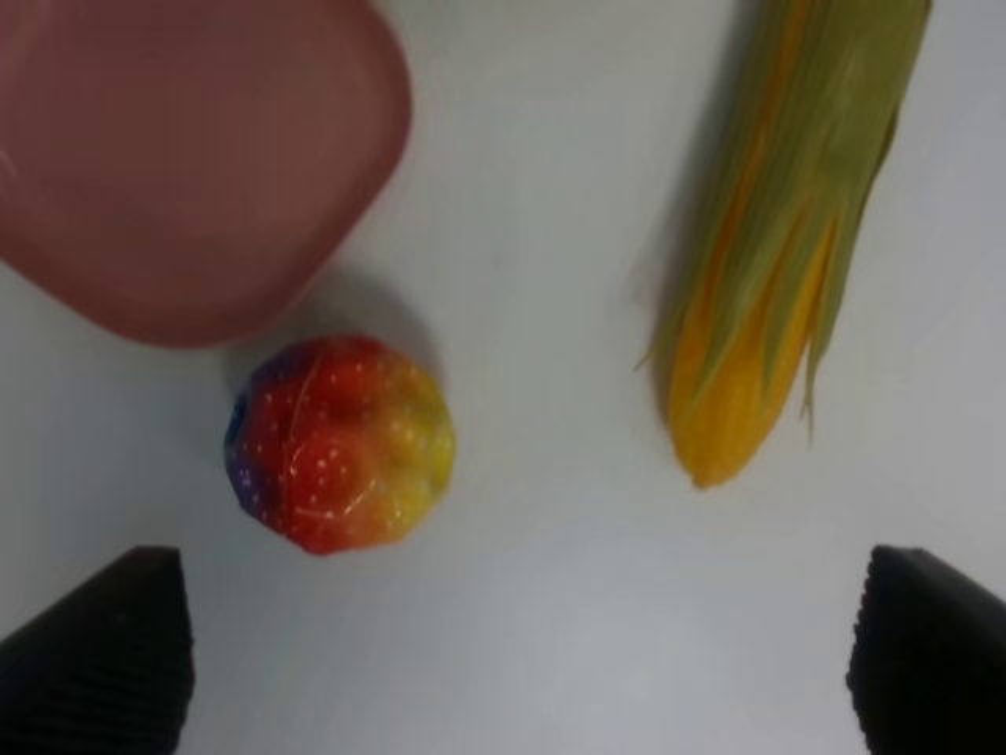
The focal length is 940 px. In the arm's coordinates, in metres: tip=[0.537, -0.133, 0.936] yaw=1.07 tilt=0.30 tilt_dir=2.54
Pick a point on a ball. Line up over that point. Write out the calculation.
Ball: at (338, 442)
Going straight down, the gripper lands at: (495, 429)
Gap right in the image ≈ -0.043 m
Gap up in the image ≈ 0.003 m
Image right, in the arm's axes = (cos(yaw), sin(yaw)) = (cos(1.07), sin(1.07)) = (0.480, 0.877)
Image up, in the arm's axes = (-sin(yaw), cos(yaw)) = (-0.877, 0.480)
Move = gap right × image right + gap up × image up = -0.043 × (0.480, 0.877) + 0.003 × (-0.877, 0.480) = (-0.023, -0.036) m
Target = tip + move = (0.537, -0.133) + (-0.023, -0.036) = (0.514, -0.169) m
Distance to move = √((-0.023)² + (-0.036)²) = 0.043 m
Lined up already (within 0.02 m)? 0.043 ≥ 0.02, so no
